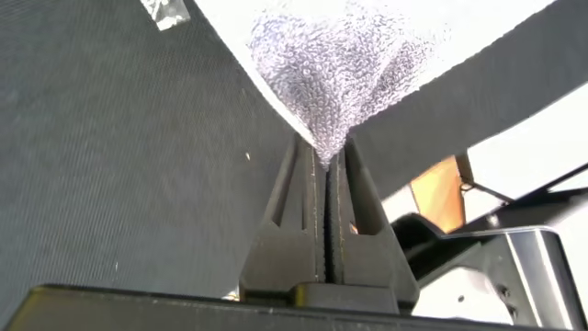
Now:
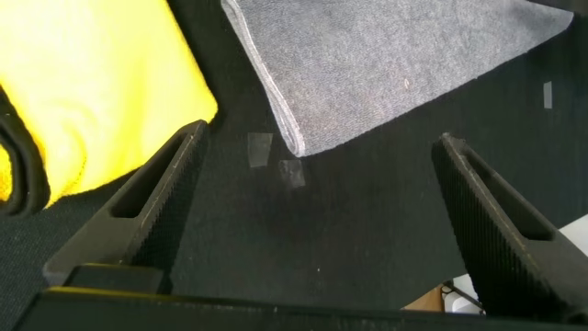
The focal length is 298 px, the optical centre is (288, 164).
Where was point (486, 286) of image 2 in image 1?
on the gripper
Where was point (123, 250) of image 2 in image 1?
on the gripper
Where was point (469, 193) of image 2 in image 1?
on the gripper
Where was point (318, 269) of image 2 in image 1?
[246, 157]
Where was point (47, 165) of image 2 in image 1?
out of view
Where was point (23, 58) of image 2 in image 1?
out of view
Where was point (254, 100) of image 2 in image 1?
out of view
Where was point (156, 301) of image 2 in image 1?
on the gripper
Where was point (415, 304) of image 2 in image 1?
[405, 188]
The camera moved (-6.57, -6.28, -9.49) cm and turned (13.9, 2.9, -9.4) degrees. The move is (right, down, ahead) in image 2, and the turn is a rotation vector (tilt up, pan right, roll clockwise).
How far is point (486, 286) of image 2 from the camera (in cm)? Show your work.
In image 1: it moves with the camera, so can't triangulate
Estimated depth ~ 8.4 cm
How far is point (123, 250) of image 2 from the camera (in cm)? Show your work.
In image 1: it moves with the camera, so can't triangulate
Estimated depth ~ 6.8 cm
